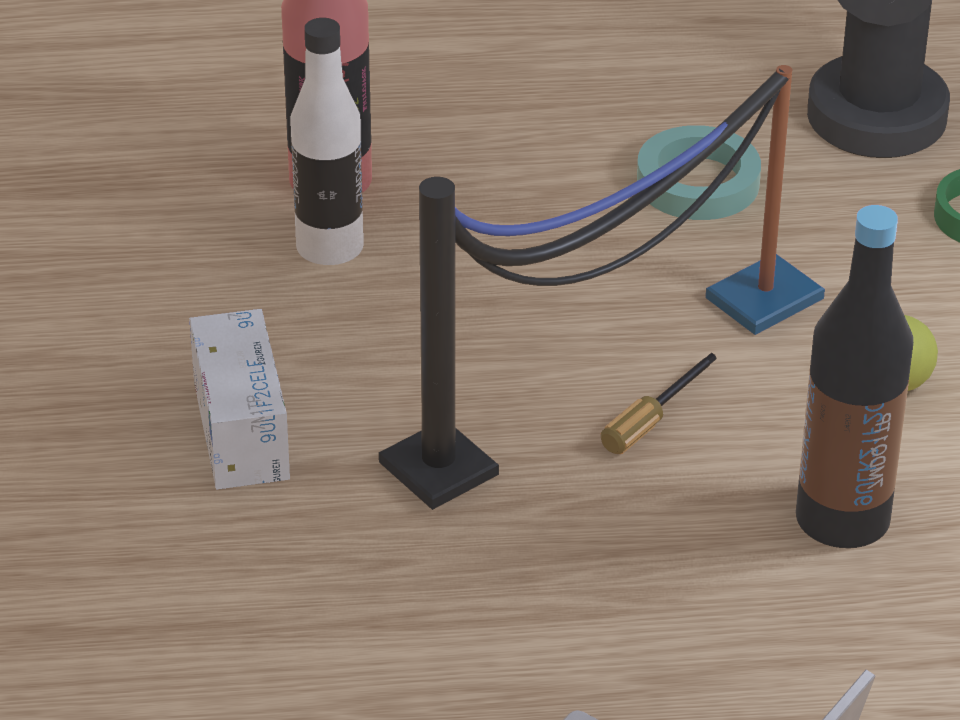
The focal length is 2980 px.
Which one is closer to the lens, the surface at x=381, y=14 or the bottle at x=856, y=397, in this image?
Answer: the bottle at x=856, y=397
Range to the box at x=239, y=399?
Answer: 7.8 ft
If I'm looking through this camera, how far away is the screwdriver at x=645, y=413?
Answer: 8.0 ft
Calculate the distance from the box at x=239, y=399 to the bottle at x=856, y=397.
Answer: 1.6 ft
